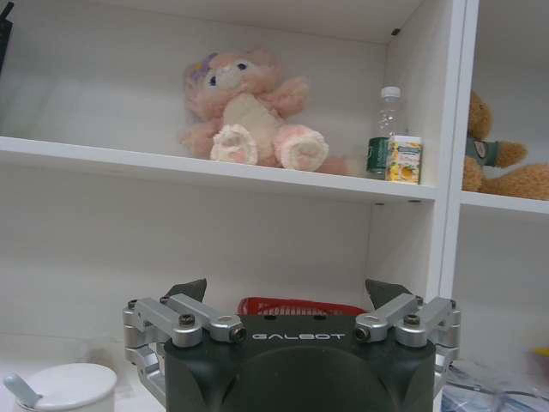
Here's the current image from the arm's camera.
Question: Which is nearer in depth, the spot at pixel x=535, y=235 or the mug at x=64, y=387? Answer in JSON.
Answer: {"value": "mug at x=64, y=387"}

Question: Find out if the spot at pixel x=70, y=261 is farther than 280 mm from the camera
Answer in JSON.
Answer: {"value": true}

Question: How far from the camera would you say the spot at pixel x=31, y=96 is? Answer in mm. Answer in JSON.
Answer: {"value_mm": 654}

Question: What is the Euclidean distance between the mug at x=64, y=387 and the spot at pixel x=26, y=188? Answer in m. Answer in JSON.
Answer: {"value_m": 0.483}

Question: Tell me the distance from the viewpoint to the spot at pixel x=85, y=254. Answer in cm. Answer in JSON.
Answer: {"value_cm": 65.6}

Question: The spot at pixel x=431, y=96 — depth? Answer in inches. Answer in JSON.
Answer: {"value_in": 20.0}

